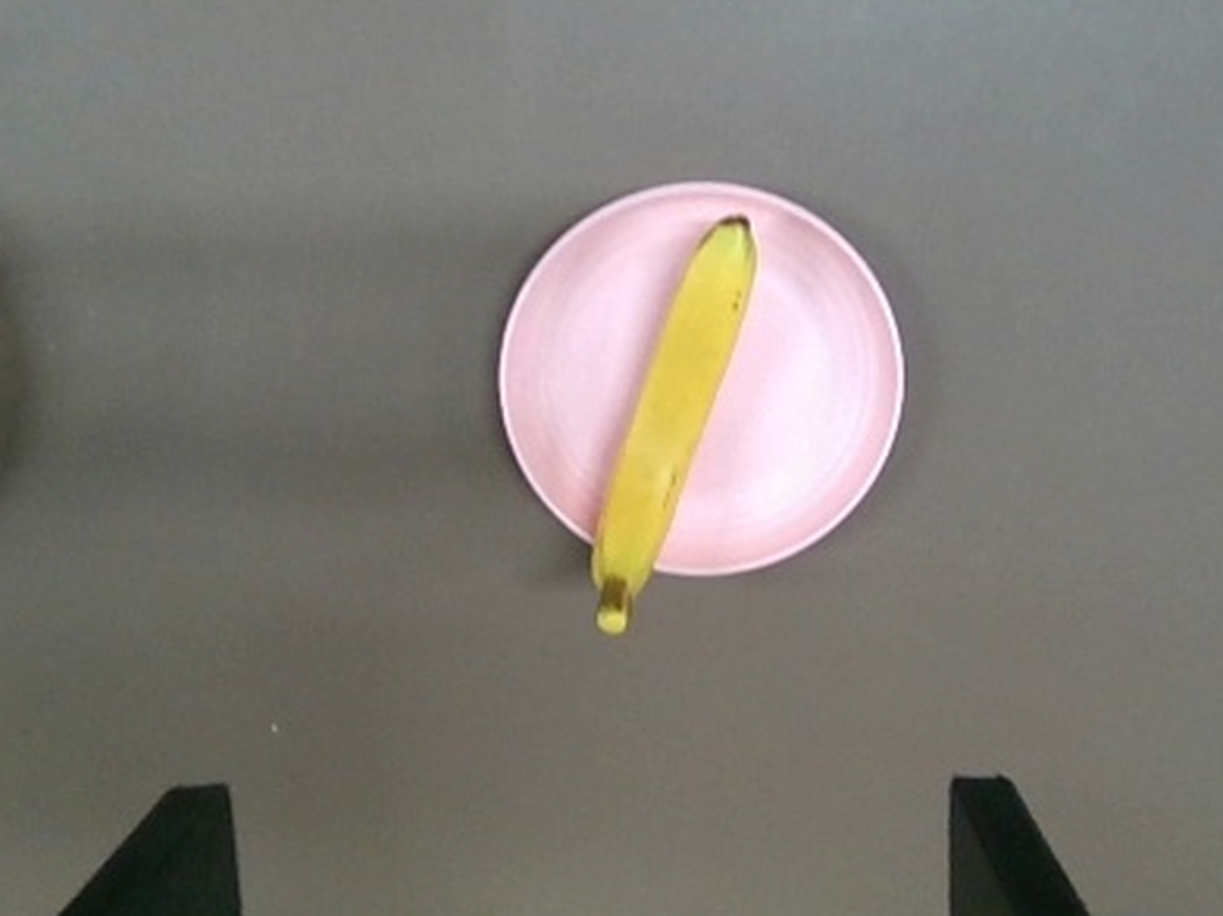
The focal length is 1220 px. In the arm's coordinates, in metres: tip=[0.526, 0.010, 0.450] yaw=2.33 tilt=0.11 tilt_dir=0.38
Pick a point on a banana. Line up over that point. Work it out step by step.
Banana: at (705, 323)
Spot straight below the gripper: (679, 287)
Offset right in the image: about 0.012 m
Offset up in the image: about -0.016 m
Image right, in the arm's axes = (cos(yaw), sin(yaw)) = (cos(2.33), sin(2.33)) = (-0.688, 0.725)
Image up, in the arm's axes = (-sin(yaw), cos(yaw)) = (-0.725, -0.688)
Move = offset right * image right + offset up * image up = 0.012 * (-0.688, 0.725) + (-0.016) * (-0.725, -0.688) = (0.003, 0.020) m
New position = tip + move = (0.526, 0.010) + (0.003, 0.020) = (0.529, 0.030) m
Length of the move = sqrt(0.003^2 + 0.020^2) = 0.02022 m
Lined up before moving (within 0.02 m)? 0.02022 >= 0.02, so no
